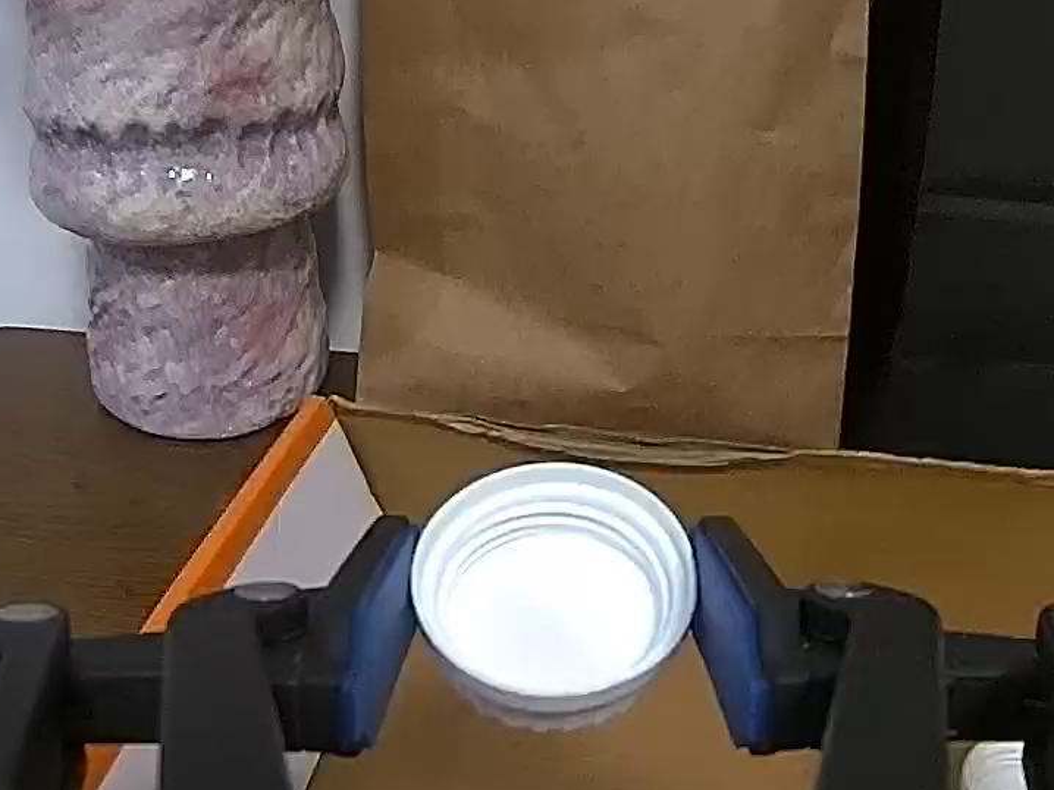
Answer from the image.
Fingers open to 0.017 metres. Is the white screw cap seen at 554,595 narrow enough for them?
no

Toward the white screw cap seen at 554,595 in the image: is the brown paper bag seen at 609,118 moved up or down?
down

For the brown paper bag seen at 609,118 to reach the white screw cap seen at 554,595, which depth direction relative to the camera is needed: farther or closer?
closer

